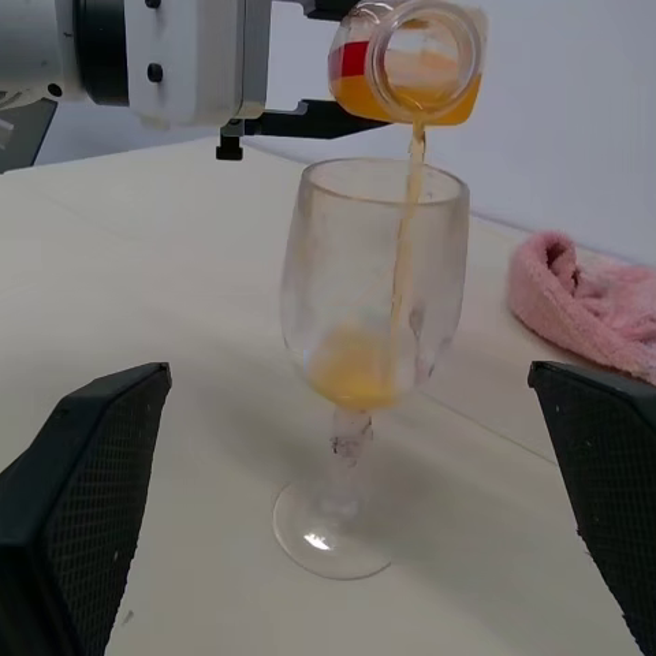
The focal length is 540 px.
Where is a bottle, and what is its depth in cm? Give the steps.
Location: (405, 60)
Edge pixels: (331, 51), (482, 69)
Size in the image = √((482 − 331)² + (69 − 51)²) = 152 px
Real size ≈ 5.7 cm
Depth = focal length × real size / size in the image = 540 × 5.7 / 152 = 20.2 cm
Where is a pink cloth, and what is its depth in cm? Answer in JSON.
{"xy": [608, 313], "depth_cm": 40.7}
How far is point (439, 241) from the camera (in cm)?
17.7
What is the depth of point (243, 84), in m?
0.17
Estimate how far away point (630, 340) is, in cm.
38.1
